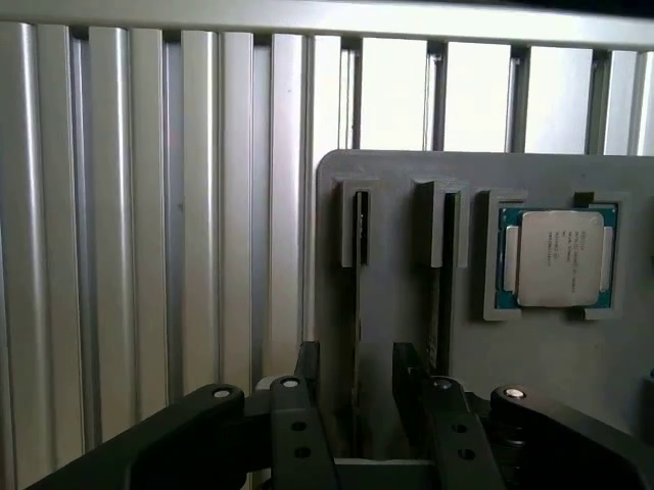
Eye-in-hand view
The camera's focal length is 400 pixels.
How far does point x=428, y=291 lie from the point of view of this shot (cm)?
19 cm.
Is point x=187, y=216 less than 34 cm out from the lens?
Yes.
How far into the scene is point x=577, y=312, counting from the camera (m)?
0.19 m.
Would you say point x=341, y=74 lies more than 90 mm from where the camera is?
Yes.
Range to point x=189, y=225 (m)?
0.19 m.
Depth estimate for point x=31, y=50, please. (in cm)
18 cm.
